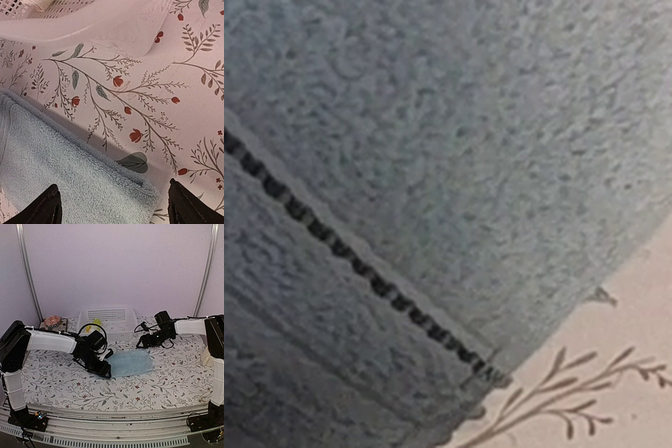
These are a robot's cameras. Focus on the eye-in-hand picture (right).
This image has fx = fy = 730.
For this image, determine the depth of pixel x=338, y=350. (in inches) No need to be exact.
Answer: about 4 in
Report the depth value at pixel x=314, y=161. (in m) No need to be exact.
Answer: about 0.09 m
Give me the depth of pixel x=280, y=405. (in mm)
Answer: about 102 mm
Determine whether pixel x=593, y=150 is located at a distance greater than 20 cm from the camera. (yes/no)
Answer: no
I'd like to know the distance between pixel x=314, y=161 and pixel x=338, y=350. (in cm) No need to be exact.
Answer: about 3 cm
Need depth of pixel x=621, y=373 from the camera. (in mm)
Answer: about 134 mm
